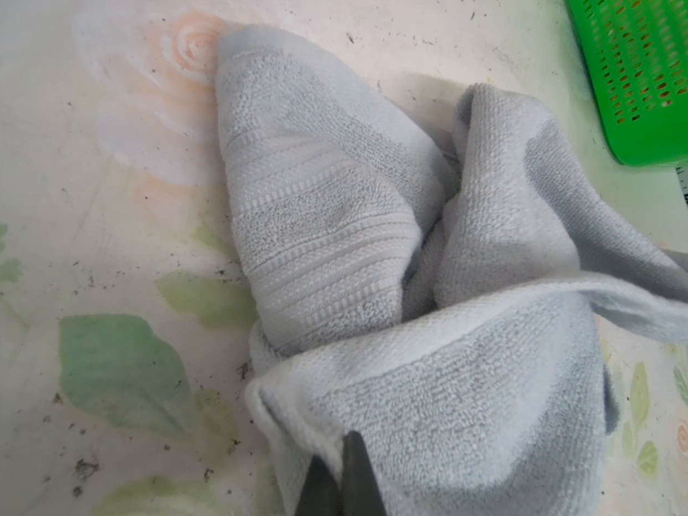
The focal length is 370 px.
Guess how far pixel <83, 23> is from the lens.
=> ~13.9 cm
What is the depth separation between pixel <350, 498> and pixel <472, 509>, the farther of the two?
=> ~3.5 cm
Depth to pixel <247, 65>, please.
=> ~14.2 cm
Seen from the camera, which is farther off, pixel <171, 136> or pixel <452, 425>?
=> Pixel <171, 136>
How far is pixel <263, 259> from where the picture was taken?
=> ~12.7 cm
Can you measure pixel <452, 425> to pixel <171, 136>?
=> ~14.3 cm
